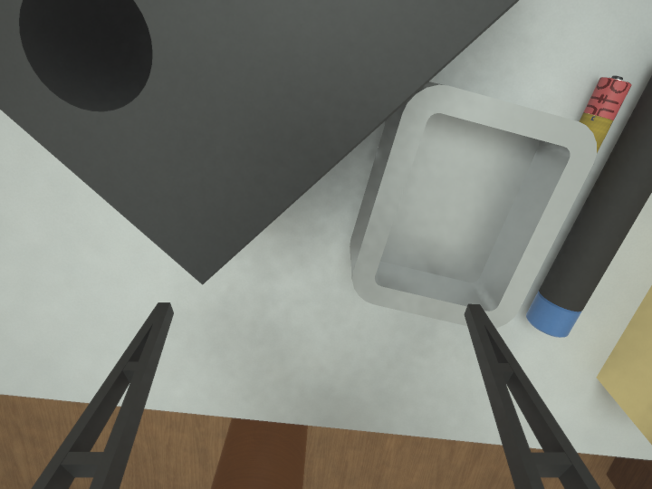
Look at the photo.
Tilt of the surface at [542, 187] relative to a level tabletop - 90 degrees
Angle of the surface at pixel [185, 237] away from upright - 90 degrees
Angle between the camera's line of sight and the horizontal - 67 degrees
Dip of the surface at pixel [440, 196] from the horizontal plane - 0 degrees
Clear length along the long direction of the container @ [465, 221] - 64 mm
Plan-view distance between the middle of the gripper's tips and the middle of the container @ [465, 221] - 51 mm
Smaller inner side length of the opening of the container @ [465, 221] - 49 mm
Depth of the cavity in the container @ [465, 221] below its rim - 23 mm
